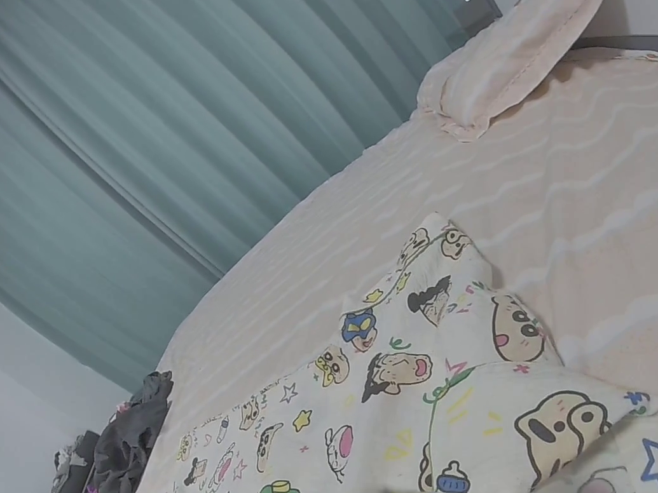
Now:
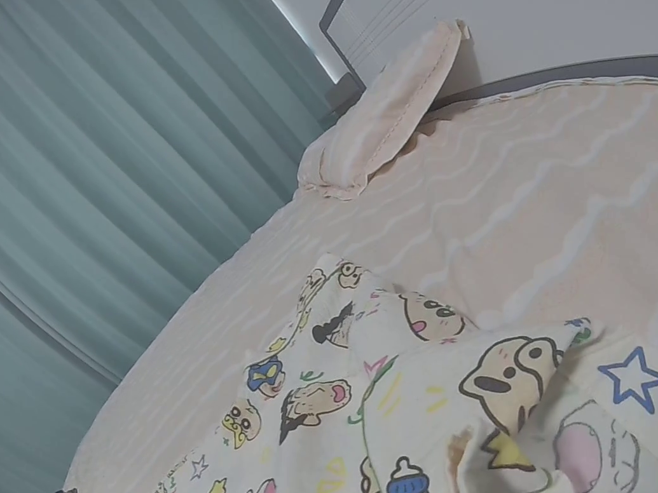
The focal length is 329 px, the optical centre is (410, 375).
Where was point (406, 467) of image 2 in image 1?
[455, 470]
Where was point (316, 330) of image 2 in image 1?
[412, 298]
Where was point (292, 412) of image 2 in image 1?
[377, 377]
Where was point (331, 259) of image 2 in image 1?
[438, 220]
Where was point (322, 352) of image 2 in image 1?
[413, 323]
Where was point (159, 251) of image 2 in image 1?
[270, 156]
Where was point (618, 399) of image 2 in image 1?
[645, 477]
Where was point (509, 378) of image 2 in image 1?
[557, 431]
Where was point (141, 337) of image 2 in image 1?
[245, 235]
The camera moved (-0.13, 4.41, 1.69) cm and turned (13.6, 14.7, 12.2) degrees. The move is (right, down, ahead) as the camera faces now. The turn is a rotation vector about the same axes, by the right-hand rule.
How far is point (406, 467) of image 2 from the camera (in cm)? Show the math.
Same point in image 1: (455, 470)
Lens distortion: small
Corrected for the turn = (455, 470) rotated by (-13.6, -14.7, -12.2) degrees = (400, 557)
Disparity in y = 557 − 467 = 90 px
Pixels from centre = 557 − 375 = 182 px
Depth = (focal length × move down − pixels from centre × move ahead) ÷ disparity = (329 × 4.41 − 182 × 1.69) ÷ 90 = (1450.89 − 307.58) ÷ 90 = 1143.31 ÷ 90 = 12.7 cm
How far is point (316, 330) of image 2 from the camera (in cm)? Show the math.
Same point in image 1: (412, 298)
Lens distortion: small
Corrected for the turn = (412, 298) rotated by (-13.6, -14.7, -12.2) degrees = (319, 386)
Disparity in y = 386 − 330 = 56 px
Pixels from centre = 386 − 375 = 11 px
Depth = (focal length × move down − pixels from centre × move ahead) ÷ disparity = (329 × 4.41 − 11 × 1.69) ÷ 56 = (1450.89 − 18.59) ÷ 56 = 1432.3 ÷ 56 = 25.6 cm
